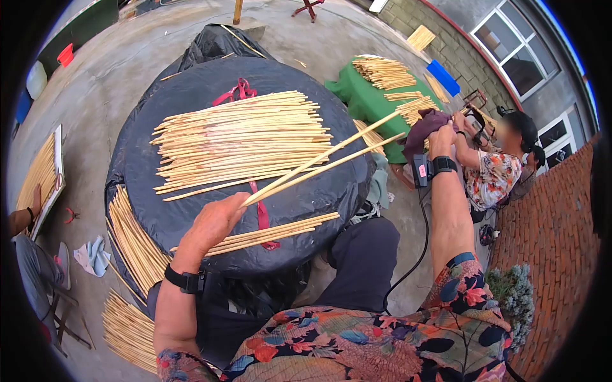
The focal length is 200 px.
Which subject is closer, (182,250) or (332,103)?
(182,250)

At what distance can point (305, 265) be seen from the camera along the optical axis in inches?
30.64

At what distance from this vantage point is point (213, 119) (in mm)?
562

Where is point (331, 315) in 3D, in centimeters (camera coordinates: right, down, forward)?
(4.3, 22.0, 29.0)

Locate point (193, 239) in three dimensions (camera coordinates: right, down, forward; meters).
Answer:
(-0.187, 0.083, 0.278)

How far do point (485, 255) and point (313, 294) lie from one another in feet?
5.588

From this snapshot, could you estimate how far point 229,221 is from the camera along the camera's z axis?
320mm

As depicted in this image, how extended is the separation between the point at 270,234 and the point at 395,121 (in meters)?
0.934

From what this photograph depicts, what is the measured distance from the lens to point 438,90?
6.124 feet

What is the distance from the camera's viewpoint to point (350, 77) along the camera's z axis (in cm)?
101.8

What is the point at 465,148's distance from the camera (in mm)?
683

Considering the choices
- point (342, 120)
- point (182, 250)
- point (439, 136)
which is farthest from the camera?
point (342, 120)

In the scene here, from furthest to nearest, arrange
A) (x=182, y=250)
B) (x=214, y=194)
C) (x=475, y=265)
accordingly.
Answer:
(x=214, y=194) > (x=182, y=250) > (x=475, y=265)

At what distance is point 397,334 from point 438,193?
260 millimetres

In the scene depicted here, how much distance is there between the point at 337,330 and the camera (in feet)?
0.767

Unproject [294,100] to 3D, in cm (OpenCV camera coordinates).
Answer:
(-4.7, -34.0, 69.4)

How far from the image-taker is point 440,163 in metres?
0.324

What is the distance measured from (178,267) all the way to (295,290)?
546 millimetres

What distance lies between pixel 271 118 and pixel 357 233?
45.3cm

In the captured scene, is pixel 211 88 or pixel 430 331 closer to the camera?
pixel 430 331

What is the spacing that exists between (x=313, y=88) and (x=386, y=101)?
48.6 centimetres

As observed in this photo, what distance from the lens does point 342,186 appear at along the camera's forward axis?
65.0 cm

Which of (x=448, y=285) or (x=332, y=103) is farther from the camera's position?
(x=332, y=103)
